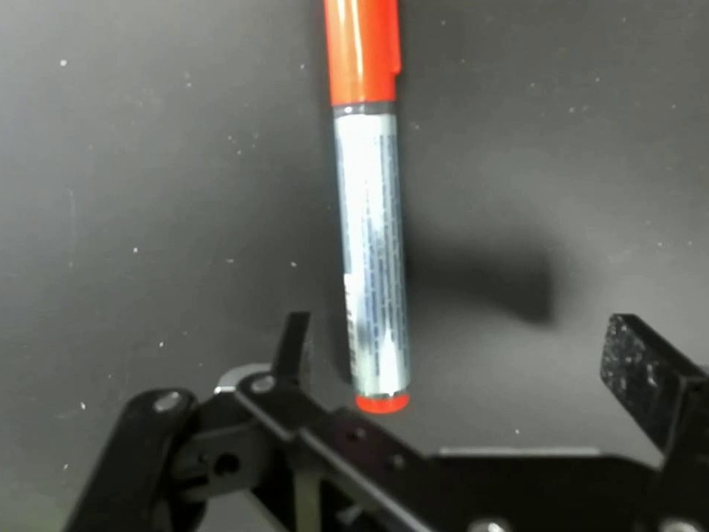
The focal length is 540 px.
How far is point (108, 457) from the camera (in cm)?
9.2
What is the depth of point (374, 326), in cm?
16.6
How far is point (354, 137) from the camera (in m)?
0.155
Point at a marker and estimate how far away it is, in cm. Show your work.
Pixel: (368, 222)
Edges: (340, 208), (401, 204)
Apparent size = √((401 - 340)² + (208 - 204)²) = 61 px
Real size ≈ 1.9 cm
Distance = focal length · real size / apparent size = 540 · 1.9 / 61 = 16.8 cm
